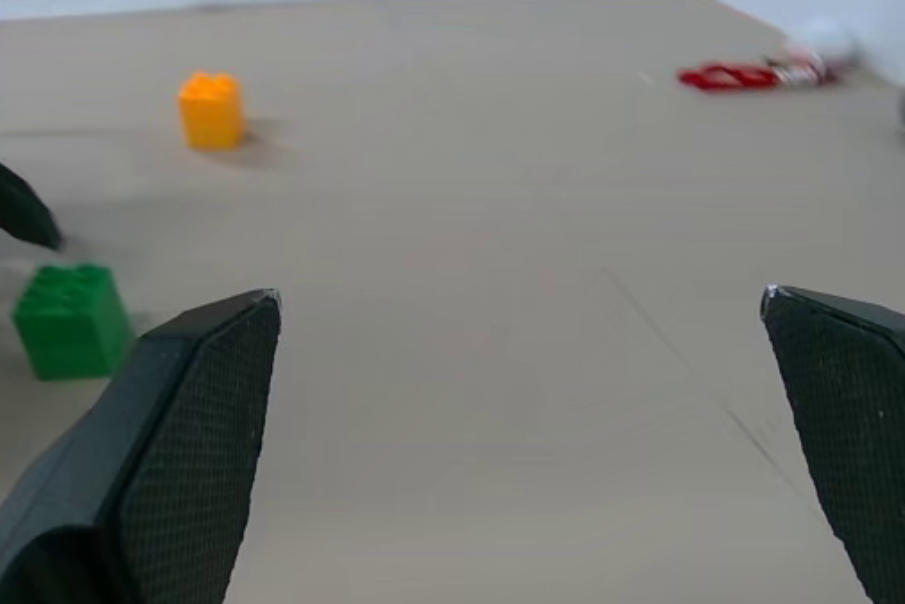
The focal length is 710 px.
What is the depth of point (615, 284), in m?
0.35
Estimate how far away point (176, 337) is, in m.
0.07
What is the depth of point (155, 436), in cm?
6.2
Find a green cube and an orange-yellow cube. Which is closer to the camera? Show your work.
Green cube: at (72, 323), depth ≈ 27.7 cm
Orange-yellow cube: at (210, 95), depth ≈ 43.9 cm
Comparison: 27.7 < 43.9
Closer to the camera: green cube
